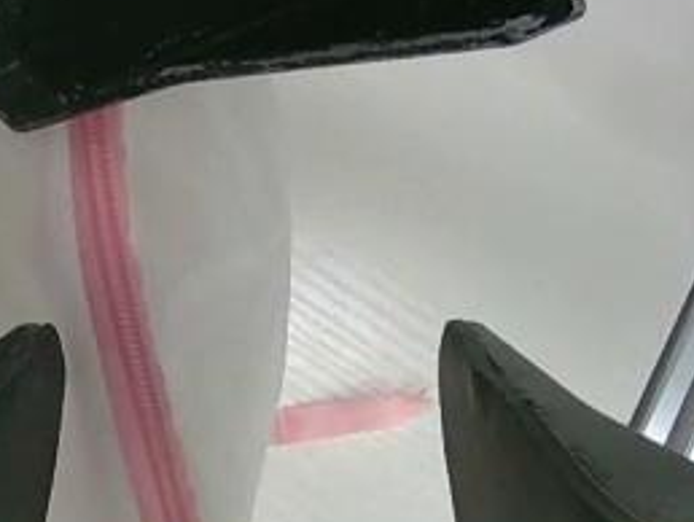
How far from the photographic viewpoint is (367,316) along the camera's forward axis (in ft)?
1.05

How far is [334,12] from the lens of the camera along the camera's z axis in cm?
12.6

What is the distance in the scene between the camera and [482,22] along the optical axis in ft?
0.39

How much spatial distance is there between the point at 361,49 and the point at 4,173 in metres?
0.18

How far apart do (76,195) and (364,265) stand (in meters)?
0.09

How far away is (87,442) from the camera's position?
0.908 ft

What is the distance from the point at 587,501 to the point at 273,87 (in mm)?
242

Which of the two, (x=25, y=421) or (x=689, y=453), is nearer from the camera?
(x=25, y=421)

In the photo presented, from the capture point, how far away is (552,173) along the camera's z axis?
356 millimetres

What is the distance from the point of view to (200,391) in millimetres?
292

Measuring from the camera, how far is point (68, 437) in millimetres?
275

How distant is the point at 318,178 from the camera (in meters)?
0.32

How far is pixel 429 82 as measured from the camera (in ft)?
1.11

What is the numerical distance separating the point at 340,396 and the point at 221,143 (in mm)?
82

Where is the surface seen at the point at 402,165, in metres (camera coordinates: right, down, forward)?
(0.017, -0.030, 0.331)

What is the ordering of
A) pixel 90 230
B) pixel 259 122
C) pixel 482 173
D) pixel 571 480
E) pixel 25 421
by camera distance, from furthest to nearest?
pixel 482 173, pixel 259 122, pixel 90 230, pixel 25 421, pixel 571 480

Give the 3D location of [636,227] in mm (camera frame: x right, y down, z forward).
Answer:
(97, -12, 367)

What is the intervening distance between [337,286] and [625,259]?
4.23 inches

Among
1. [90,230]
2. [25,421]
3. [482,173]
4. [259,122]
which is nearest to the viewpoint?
[25,421]

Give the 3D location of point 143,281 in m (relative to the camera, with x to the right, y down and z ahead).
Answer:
(-0.057, 0.006, 0.288)

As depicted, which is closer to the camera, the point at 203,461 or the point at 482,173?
the point at 203,461

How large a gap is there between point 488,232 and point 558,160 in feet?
0.13

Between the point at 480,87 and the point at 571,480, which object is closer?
the point at 571,480
